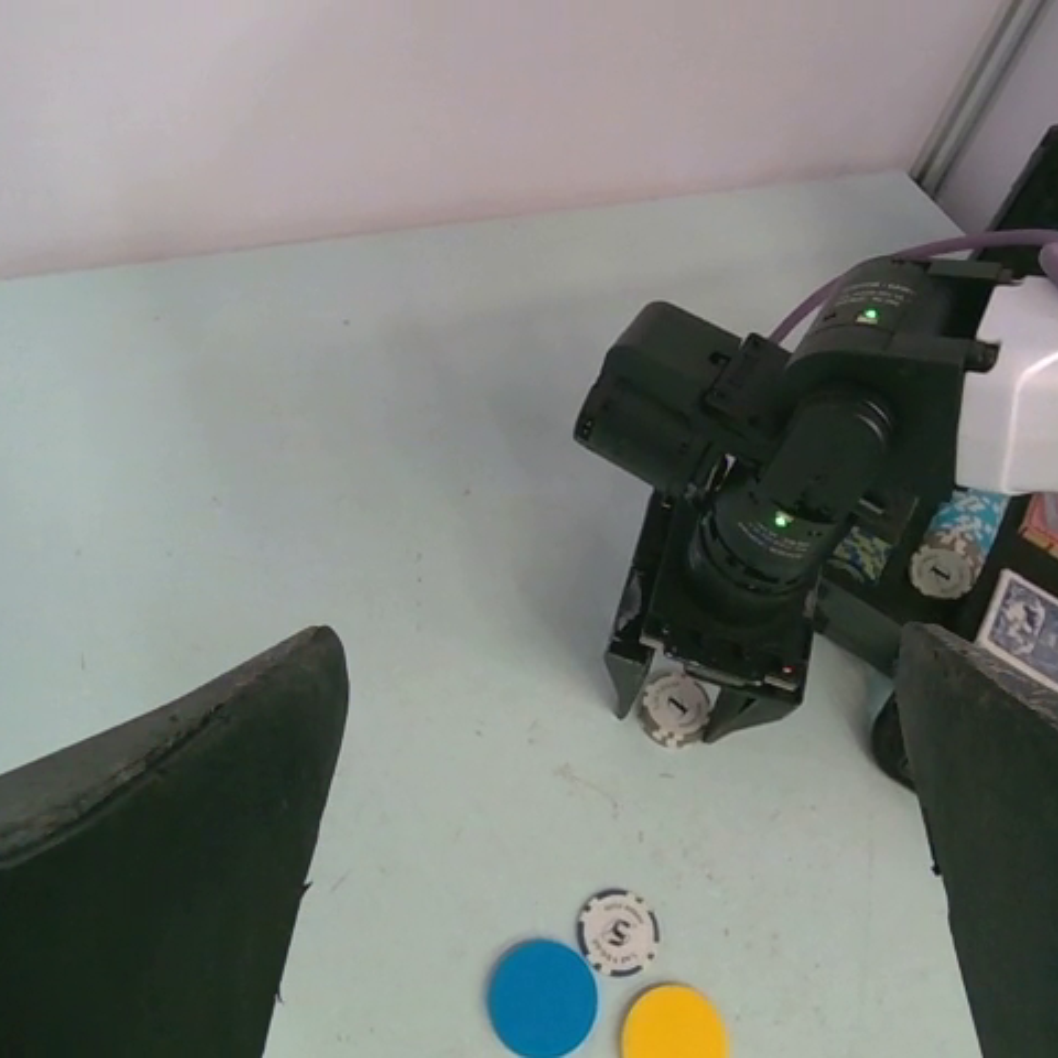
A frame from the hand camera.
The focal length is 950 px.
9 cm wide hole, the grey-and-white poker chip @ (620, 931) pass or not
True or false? true
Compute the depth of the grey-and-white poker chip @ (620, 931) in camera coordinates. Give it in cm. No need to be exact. I'd say 46 cm.
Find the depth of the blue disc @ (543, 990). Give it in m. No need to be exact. Roughly 0.43 m from the viewpoint.
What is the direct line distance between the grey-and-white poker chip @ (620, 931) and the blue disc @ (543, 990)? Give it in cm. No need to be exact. Around 5 cm.
